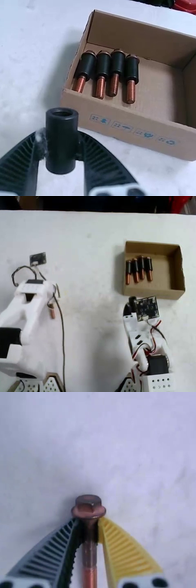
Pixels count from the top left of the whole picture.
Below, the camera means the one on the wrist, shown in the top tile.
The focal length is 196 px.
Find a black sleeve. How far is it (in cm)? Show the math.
Pixel: (61, 139)
Edges: (61, 174), (62, 108)
Apparent span = sqrt((62 - 61)^2 + (174 - 108)^2) = 66 px
Real span: about 4.2 cm
Depth = focal length * real span / apparent span = 196 * 4.2 / 66 = 12.5 cm
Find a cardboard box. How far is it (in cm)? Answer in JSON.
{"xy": [171, 137], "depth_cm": 17.4}
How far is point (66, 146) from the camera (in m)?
0.118
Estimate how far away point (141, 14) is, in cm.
33.1
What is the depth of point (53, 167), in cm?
12.3
